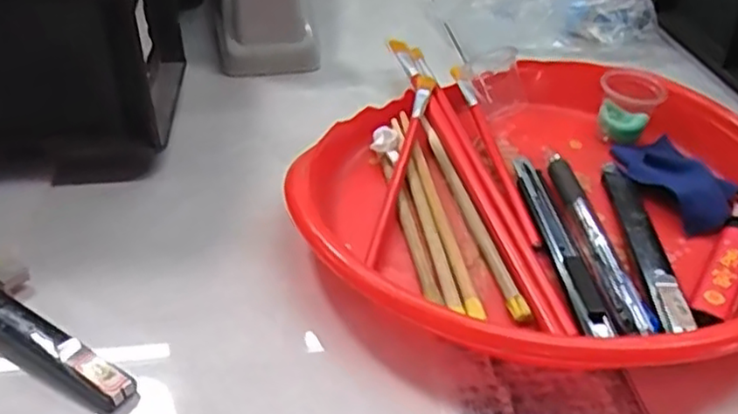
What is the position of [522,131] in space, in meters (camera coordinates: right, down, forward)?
(0.095, -0.047, 0.427)

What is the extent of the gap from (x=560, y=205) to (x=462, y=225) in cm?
5.1

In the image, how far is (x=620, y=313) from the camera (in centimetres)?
29.0

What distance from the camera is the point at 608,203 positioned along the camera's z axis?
36.4cm

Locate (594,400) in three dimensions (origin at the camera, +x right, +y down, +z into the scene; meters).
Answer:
(0.090, 0.077, 0.274)

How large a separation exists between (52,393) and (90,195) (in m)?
0.138

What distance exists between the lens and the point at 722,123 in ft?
1.244

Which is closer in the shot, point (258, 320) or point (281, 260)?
point (258, 320)

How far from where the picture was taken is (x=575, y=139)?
0.417 metres

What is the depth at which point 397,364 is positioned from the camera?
28.8 centimetres

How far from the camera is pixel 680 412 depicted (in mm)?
270

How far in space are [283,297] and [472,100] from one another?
0.610ft

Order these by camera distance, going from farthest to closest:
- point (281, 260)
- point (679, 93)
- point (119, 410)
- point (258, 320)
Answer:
1. point (679, 93)
2. point (281, 260)
3. point (258, 320)
4. point (119, 410)

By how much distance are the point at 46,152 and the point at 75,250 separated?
73mm

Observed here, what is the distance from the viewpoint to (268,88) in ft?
1.597

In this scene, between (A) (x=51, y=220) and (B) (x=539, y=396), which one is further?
(A) (x=51, y=220)

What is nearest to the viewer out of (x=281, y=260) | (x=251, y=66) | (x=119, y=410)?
(x=119, y=410)

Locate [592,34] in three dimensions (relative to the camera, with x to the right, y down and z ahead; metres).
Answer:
(0.174, -0.134, 0.535)

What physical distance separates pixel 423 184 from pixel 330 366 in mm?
123

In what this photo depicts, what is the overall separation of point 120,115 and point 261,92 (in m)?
0.126

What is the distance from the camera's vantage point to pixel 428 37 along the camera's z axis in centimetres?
54.6

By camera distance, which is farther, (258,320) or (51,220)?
(51,220)

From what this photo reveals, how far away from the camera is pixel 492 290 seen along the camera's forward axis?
0.314 metres
